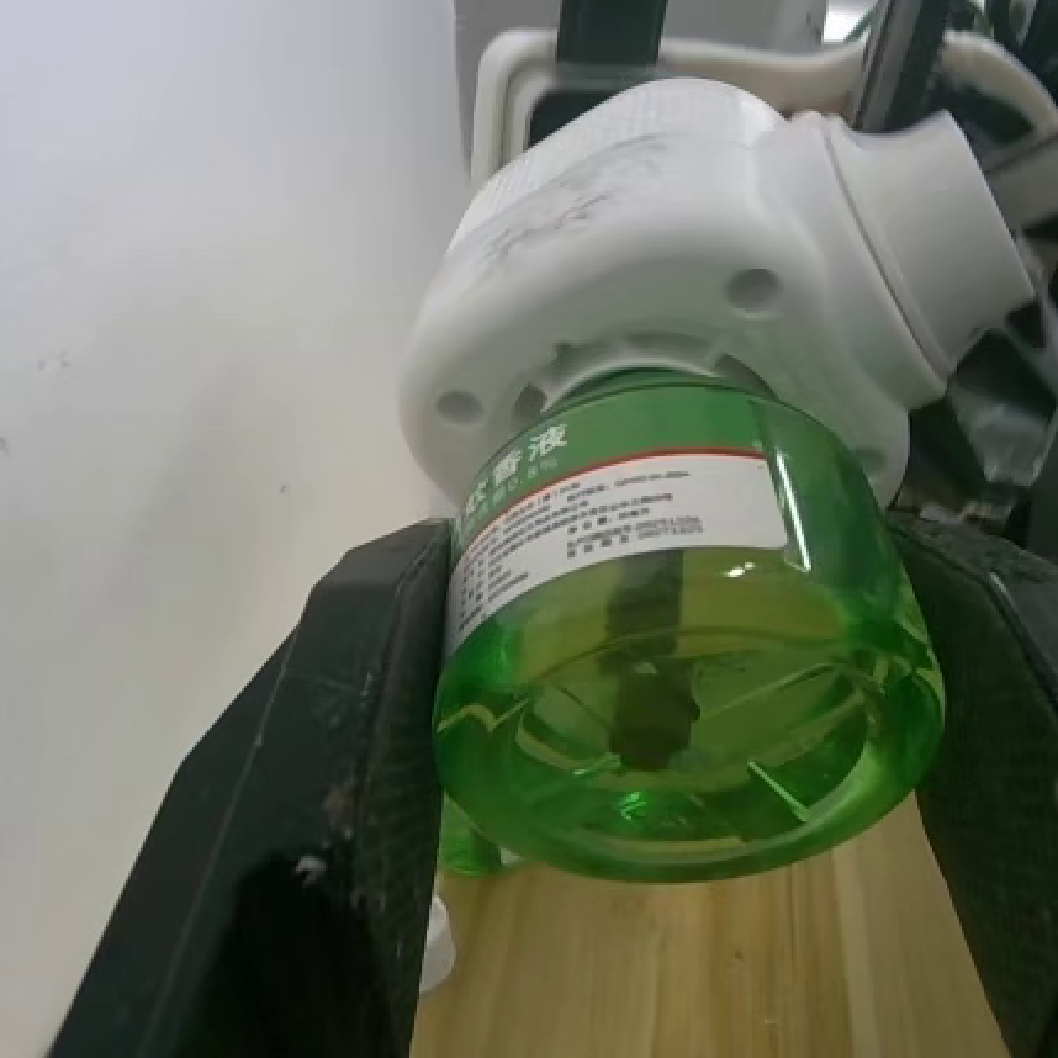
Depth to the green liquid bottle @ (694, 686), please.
7.3 centimetres.
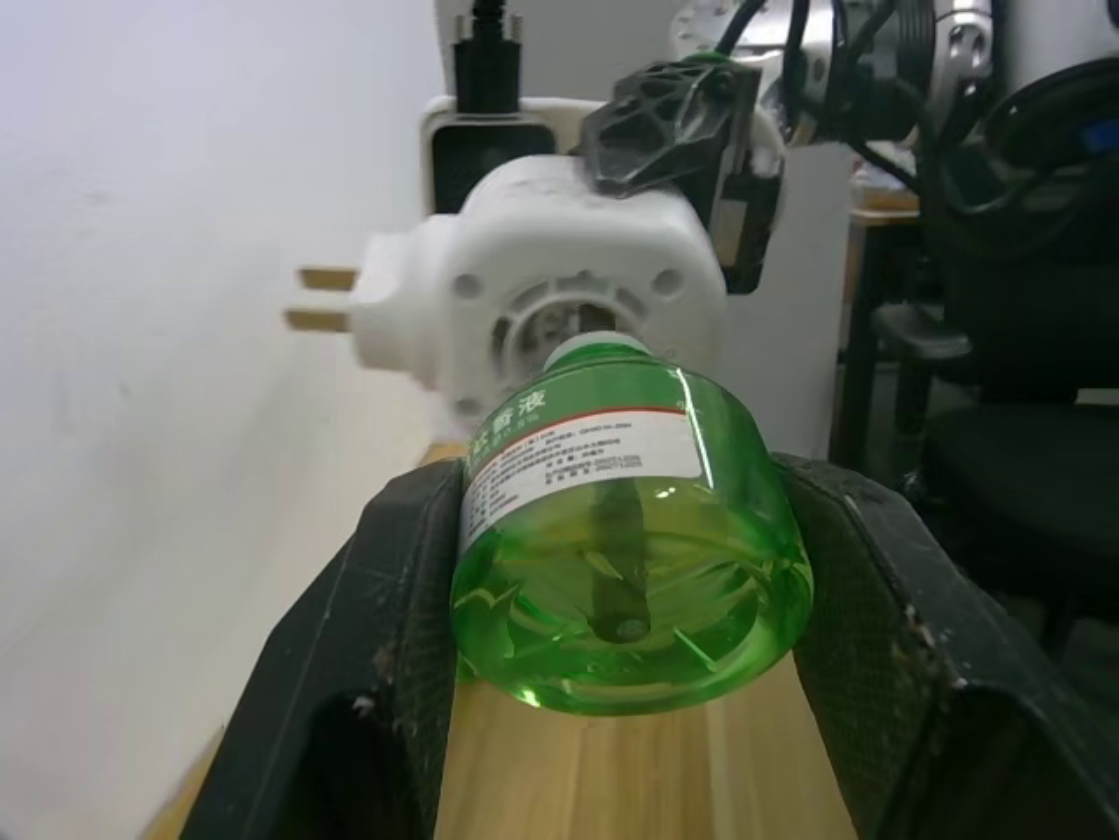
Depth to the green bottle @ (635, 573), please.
7.5 centimetres.
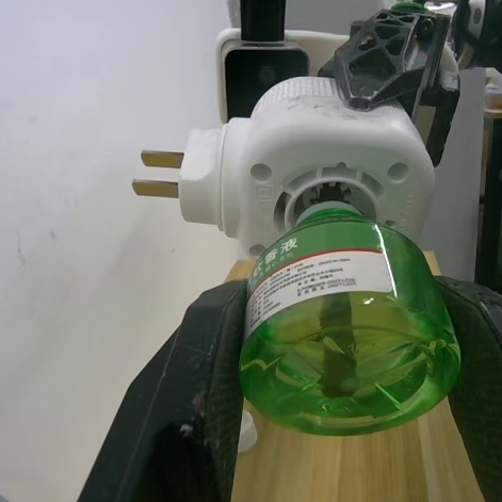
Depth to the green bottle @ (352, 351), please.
7.4 centimetres.
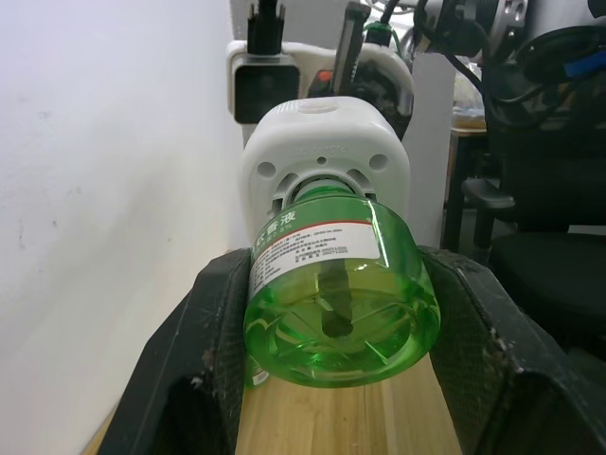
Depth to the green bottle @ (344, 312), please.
7.3 centimetres.
